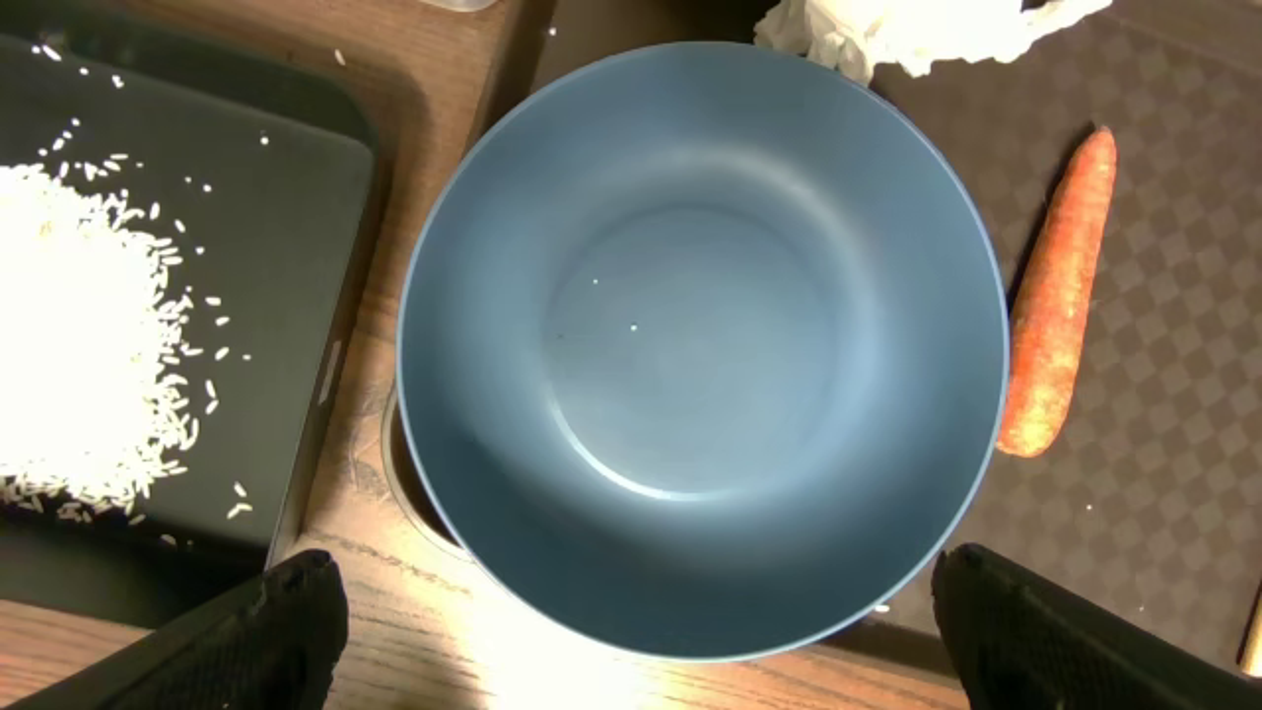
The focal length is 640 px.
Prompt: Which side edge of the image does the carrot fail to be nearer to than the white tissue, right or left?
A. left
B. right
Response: A.

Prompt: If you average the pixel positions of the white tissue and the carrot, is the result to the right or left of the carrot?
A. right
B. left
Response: B.

